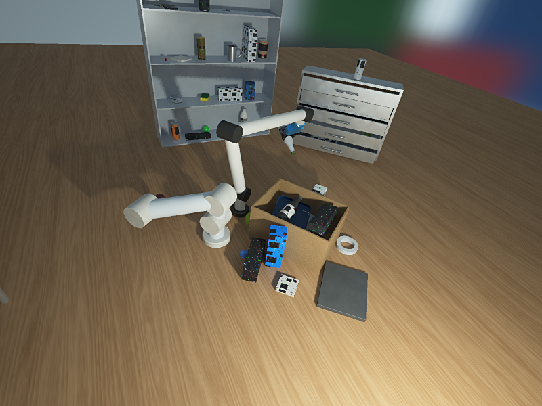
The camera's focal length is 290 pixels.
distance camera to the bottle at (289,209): 1.4m.
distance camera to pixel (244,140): 2.3m.
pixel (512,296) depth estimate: 1.4m.
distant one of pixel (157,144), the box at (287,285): Pixel (157,144).
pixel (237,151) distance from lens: 1.3m.
